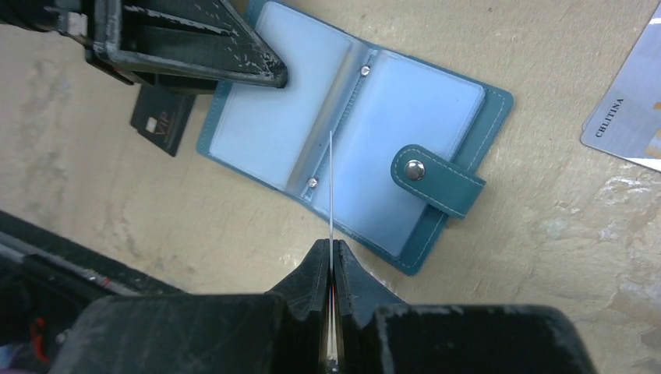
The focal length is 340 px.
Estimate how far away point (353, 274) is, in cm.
9.9
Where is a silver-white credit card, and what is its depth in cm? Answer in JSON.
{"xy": [623, 124], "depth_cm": 14.4}
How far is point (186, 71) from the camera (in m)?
0.170
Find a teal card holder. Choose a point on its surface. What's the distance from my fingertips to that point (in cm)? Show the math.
Where the fingertips would meet: at (332, 251), depth ≈ 14.8 cm
Teal card holder: at (411, 116), depth ≈ 17.4 cm
Forward = object depth − fingertip depth = 17.4 − 14.8 = 2.6 cm
Right of the fingertips ≈ 4.1 cm
Down from the fingertips ≈ -6.5 cm
Straight-line distance = √(forward² + right² + down²) = √(2.6² + 4.1² + (-6.5)²) = 8.1 cm
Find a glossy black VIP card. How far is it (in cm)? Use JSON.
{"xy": [161, 112], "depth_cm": 26.9}
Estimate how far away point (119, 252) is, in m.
0.298
